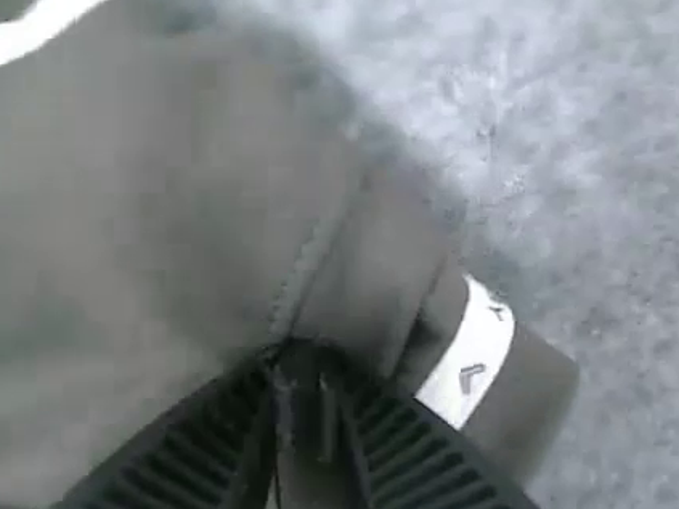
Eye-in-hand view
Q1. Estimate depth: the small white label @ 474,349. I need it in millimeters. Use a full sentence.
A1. The small white label @ 474,349 has a depth from the camera of 125 mm.

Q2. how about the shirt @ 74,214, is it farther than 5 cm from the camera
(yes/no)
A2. Yes.

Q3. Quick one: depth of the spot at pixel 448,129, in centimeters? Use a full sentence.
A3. In camera coordinates, the spot at pixel 448,129 has a depth of 12.9 cm.

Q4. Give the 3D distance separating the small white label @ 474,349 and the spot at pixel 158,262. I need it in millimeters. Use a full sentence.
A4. As the crow flies, the small white label @ 474,349 to the spot at pixel 158,262 is 55 mm.

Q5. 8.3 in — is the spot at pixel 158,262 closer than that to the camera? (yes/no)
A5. Yes.

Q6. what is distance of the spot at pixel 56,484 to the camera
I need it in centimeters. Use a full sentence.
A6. Along the camera's viewing axis, the spot at pixel 56,484 is 12.4 cm out.

